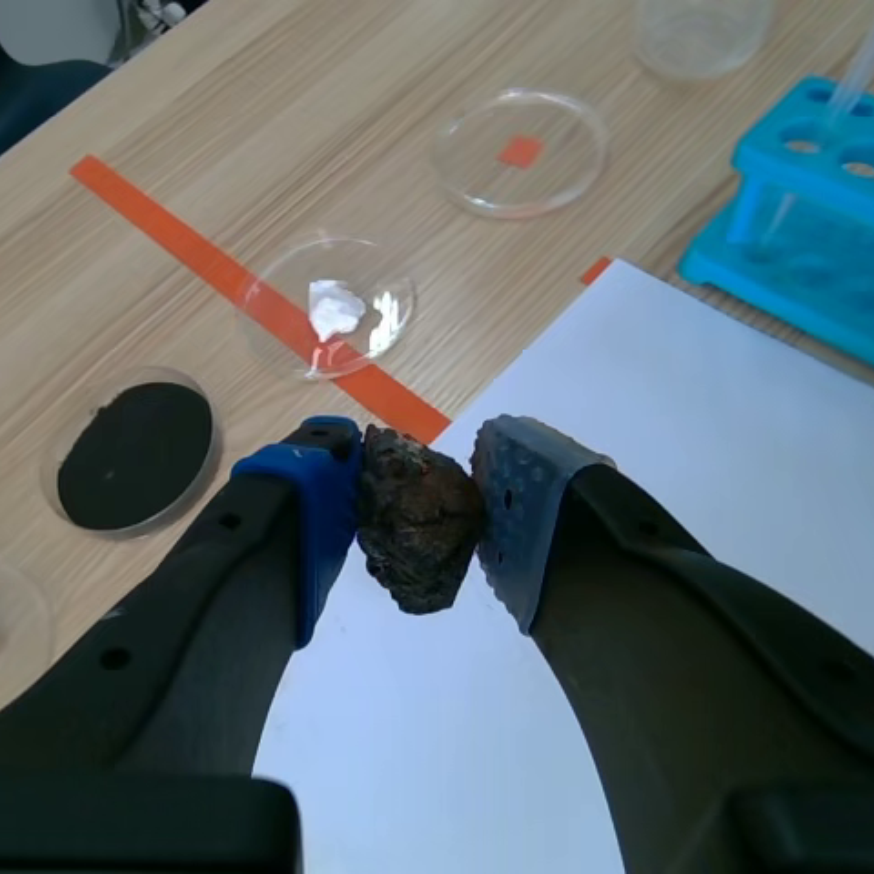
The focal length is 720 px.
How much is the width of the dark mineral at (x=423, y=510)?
1 inch
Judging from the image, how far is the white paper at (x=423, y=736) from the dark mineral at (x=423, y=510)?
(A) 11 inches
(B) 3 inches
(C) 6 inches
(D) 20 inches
C
